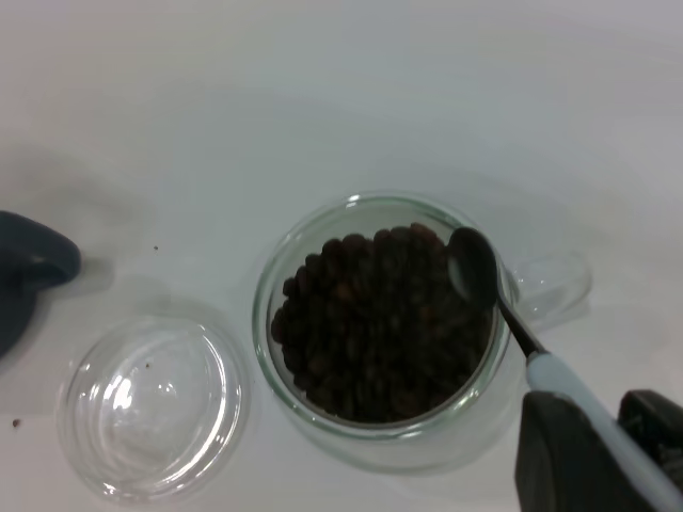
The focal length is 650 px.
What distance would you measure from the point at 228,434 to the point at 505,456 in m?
0.12

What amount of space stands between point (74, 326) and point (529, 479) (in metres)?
0.27

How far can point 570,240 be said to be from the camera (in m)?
0.29

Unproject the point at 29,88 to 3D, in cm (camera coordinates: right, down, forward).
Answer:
(-18.8, -10.7, 40.3)

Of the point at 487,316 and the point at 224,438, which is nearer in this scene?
the point at 487,316

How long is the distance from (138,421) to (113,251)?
0.09m

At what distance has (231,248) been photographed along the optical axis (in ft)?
1.09

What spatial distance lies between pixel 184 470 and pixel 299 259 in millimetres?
121

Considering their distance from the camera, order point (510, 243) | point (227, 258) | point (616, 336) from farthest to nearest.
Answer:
point (227, 258) → point (510, 243) → point (616, 336)

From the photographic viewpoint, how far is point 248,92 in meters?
0.37

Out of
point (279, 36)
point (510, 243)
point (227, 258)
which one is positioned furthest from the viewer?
point (279, 36)

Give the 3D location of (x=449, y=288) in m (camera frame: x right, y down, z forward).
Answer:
(0.040, 0.009, 0.230)

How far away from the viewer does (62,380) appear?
0.33m

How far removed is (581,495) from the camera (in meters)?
0.09

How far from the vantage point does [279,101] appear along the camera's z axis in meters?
0.36

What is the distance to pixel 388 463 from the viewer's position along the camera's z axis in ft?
0.91

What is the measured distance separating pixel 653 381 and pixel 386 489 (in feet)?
0.39

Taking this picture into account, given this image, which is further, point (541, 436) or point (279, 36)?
point (279, 36)

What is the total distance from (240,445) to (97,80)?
9.38 inches

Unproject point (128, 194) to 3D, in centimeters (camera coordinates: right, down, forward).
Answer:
(-11.4, -3.7, 35.8)

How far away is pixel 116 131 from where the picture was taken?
1.233ft

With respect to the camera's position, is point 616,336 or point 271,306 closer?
point 271,306

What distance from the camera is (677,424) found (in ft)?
0.35
